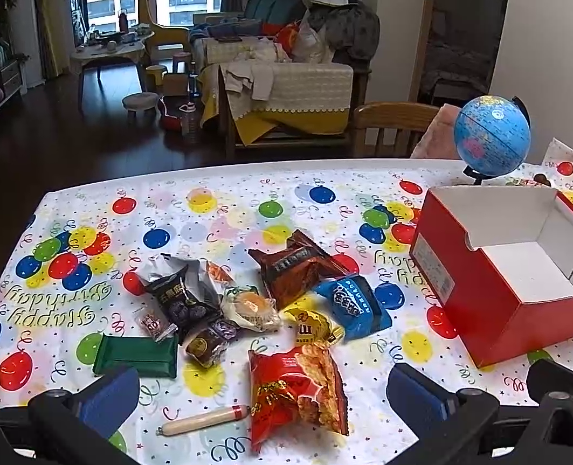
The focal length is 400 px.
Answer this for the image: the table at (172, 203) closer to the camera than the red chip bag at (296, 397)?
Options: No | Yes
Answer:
No
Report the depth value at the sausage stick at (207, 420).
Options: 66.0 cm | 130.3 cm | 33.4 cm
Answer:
33.4 cm
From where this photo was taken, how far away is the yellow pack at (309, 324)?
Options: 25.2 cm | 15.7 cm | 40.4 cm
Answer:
40.4 cm
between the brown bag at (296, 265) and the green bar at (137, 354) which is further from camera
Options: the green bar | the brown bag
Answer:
the brown bag
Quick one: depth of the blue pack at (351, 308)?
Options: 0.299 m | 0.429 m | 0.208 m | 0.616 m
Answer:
0.429 m
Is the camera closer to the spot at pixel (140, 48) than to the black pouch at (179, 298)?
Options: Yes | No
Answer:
No
